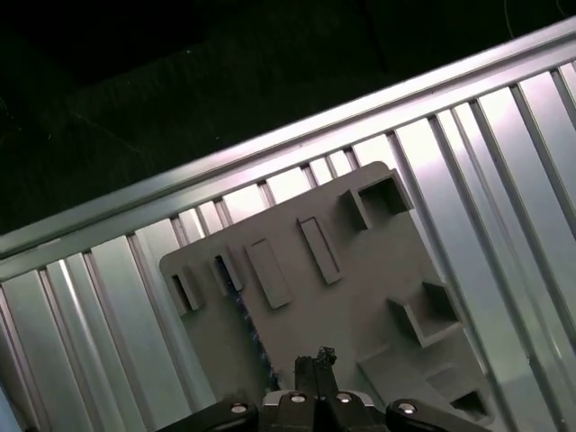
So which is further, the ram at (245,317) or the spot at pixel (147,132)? The spot at pixel (147,132).
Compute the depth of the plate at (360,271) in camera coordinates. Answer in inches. 11.5in.
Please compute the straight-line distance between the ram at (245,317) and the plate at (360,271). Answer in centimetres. 10.0cm.
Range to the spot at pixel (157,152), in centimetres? 108.3cm.
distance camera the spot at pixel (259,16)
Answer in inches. 43.9in.
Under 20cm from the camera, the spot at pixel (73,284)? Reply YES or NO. NO.
